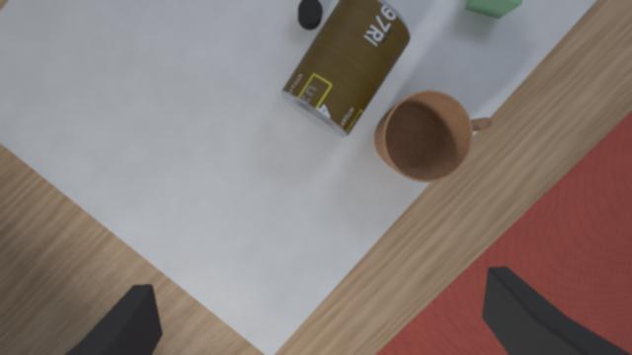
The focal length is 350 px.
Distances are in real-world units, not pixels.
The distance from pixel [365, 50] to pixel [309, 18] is 8.1 cm.
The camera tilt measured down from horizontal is 84°.
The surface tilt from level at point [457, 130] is 85°.
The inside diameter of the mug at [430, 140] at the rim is 7.5 cm.
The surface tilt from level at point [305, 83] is 34°.
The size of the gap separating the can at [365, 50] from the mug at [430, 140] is 1.8 cm.
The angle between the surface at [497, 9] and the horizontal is 90°.
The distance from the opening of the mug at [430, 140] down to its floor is 5.8 cm.
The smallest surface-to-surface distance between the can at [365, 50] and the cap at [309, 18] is 1.1 cm.
